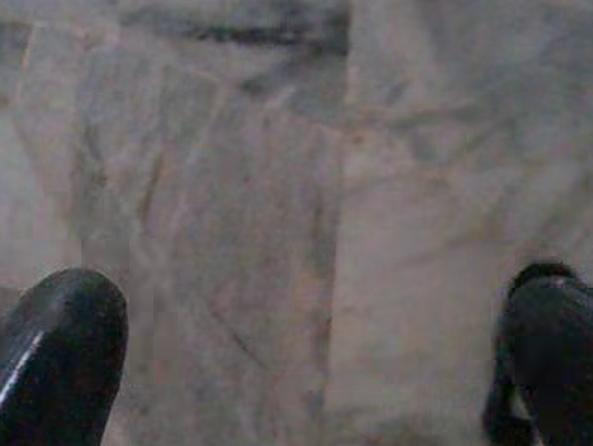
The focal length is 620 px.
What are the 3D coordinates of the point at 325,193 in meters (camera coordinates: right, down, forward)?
(0.033, -0.031, 0.678)

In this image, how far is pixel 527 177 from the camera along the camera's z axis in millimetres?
652

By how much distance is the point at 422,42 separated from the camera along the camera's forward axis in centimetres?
67.1

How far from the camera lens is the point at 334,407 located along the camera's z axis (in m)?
0.67

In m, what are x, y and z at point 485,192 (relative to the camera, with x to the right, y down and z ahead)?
(0.200, -0.031, 0.656)

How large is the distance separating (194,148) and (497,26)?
0.35 metres

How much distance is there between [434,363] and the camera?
658mm

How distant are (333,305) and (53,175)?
36.5 cm

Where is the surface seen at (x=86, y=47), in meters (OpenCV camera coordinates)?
(-0.246, -0.205, 0.724)

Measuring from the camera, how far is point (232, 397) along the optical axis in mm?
688

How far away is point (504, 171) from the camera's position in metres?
0.66

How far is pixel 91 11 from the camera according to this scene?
2.380ft

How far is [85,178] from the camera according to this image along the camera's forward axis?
718 millimetres

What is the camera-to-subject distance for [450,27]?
667 millimetres

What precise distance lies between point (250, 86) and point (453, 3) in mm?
233

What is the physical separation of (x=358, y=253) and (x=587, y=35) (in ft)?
1.07

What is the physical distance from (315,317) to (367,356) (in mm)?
72

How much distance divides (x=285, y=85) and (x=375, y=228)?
0.19 metres
